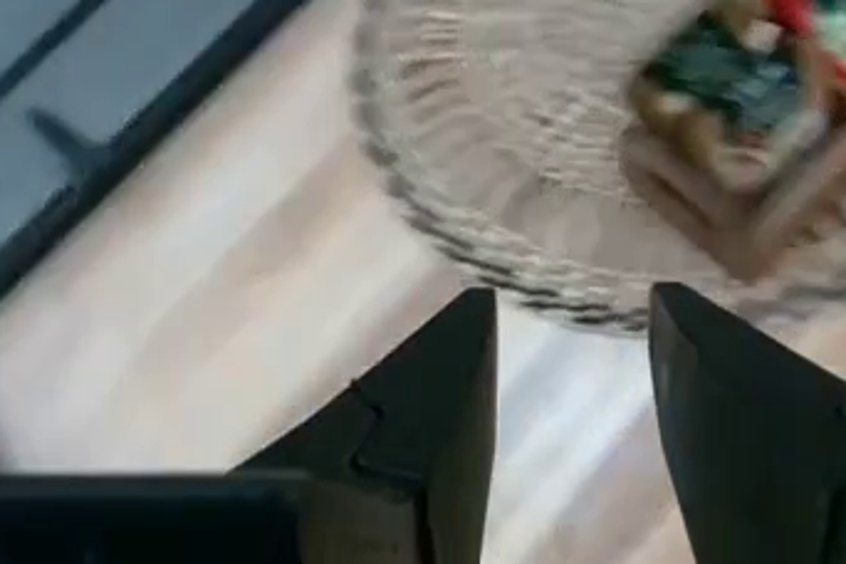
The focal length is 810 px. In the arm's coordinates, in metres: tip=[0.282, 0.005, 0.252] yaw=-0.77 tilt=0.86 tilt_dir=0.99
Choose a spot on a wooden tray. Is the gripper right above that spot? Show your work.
Wooden tray: at (743, 228)
Going straight down, the gripper lands at: (665, 517)
Error right in the picture: about 0.043 m
Error up in the picture: about 0.101 m
Picture right, in the arm's axes = (cos(yaw), sin(yaw)) = (cos(-0.77), sin(-0.77)) = (0.718, -0.696)
Picture up, in the arm's axes = (-sin(yaw), cos(yaw)) = (0.696, 0.718)
Move = error right * picture right + error up * picture up = 0.043 * (0.718, -0.696) + 0.101 * (0.696, 0.718) = (0.101, 0.043) m
Target = tip + move = (0.282, 0.005) + (0.101, 0.043) = (0.383, 0.048) m
Distance to move = sqrt(0.101^2 + 0.043^2) = 0.110 m
Lined up (within 0.02 m)? 0.110 >= 0.02, so no
